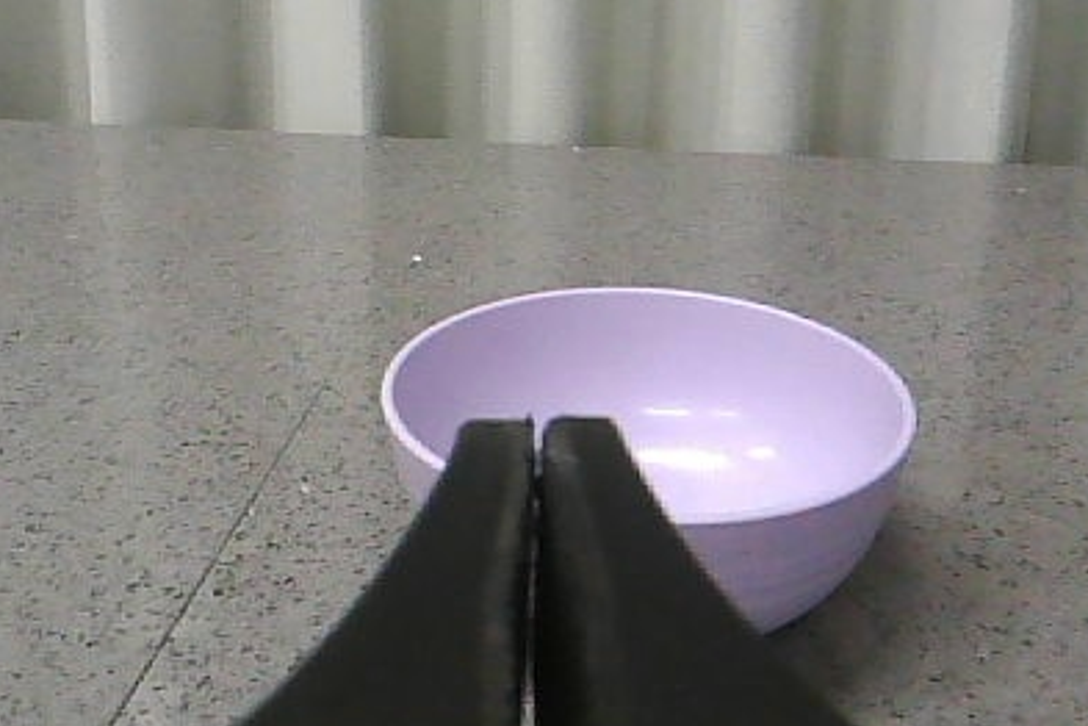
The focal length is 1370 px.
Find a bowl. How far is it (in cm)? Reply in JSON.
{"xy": [768, 428], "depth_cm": 38.6}
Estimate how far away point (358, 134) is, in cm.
79.8
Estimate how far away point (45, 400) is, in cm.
46.3
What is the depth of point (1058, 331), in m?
0.533
